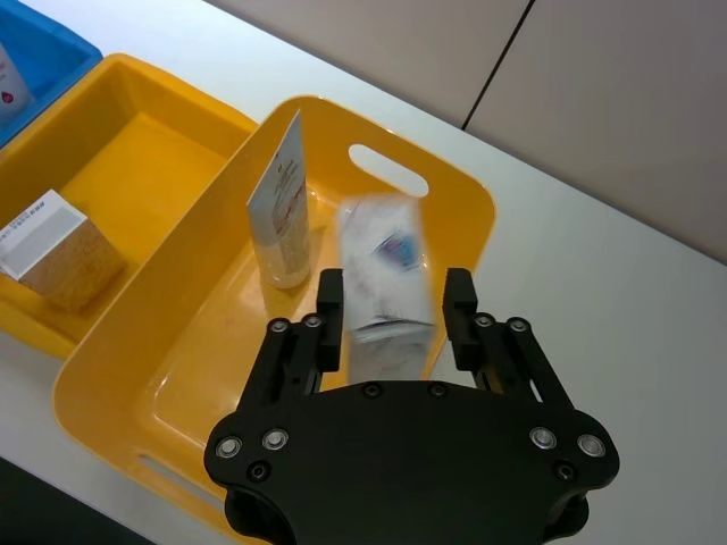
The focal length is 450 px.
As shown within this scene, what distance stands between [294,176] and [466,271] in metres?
0.162

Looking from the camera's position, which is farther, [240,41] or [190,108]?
[240,41]

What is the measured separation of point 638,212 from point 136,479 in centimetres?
49.1

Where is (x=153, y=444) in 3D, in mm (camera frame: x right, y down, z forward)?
(-163, 134, 342)

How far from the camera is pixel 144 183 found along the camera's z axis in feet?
1.401

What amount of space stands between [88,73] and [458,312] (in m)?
0.404

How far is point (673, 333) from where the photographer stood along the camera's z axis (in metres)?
0.468

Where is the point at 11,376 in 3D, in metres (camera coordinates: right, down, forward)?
(-0.288, 0.086, 0.359)

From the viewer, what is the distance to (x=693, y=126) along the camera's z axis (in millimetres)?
352

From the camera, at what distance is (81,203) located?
0.411 m

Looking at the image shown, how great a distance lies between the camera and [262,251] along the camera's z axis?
0.322m

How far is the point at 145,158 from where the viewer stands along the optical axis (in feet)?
1.428

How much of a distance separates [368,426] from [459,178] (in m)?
0.267

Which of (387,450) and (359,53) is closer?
(387,450)

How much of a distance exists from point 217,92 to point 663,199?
1.516 ft

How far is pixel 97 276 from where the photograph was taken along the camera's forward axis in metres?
0.371

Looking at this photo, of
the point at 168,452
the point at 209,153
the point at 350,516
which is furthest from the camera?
the point at 209,153

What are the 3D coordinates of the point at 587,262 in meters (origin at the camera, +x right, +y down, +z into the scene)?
(0.242, -0.009, 0.484)

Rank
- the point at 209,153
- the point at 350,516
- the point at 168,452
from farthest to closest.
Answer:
1. the point at 209,153
2. the point at 168,452
3. the point at 350,516

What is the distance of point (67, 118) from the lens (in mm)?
381

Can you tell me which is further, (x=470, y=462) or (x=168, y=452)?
(x=168, y=452)

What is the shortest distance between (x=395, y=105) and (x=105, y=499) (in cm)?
45.9

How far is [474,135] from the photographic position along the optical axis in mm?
487
